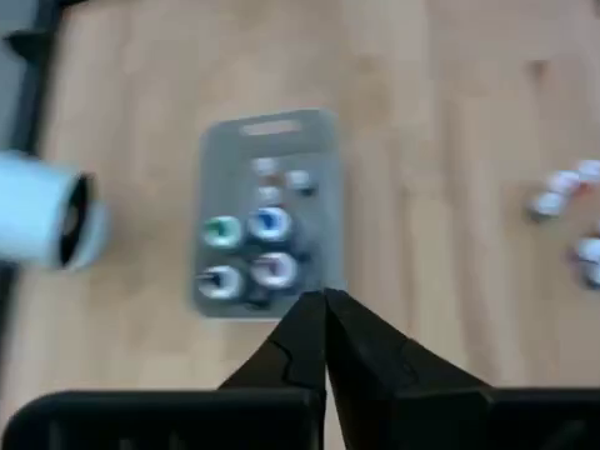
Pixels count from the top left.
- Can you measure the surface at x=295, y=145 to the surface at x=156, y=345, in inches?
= 10.6
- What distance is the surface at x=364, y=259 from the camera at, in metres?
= 0.414
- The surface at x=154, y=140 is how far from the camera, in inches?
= 20.4
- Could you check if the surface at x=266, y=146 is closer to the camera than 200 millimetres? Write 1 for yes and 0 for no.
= 0
